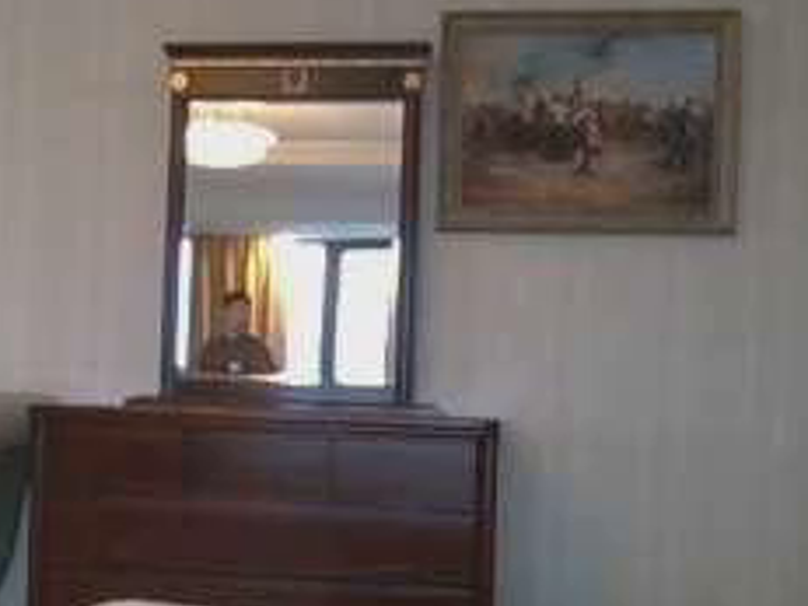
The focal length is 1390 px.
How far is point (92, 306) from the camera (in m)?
3.750
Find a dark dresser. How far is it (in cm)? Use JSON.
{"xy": [313, 509], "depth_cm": 320.5}
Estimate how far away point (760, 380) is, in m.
3.528
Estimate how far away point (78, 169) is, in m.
3.769
